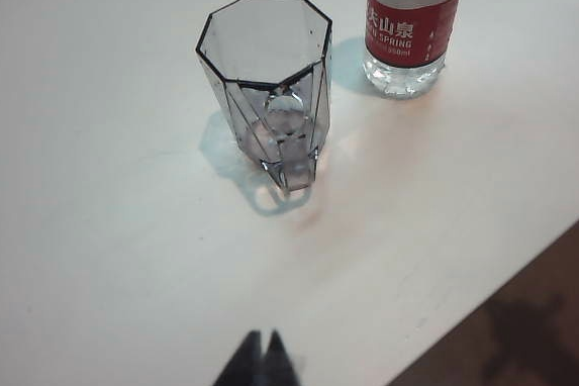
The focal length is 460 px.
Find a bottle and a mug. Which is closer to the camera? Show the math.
Bottle: pixel (411, 7), depth ≈ 29.3 cm
Mug: pixel (268, 85), depth ≈ 24.5 cm
Depths: 24.5 < 29.3
Answer: mug
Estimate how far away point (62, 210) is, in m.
0.330
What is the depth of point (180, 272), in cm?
29.9
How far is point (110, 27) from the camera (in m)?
0.437
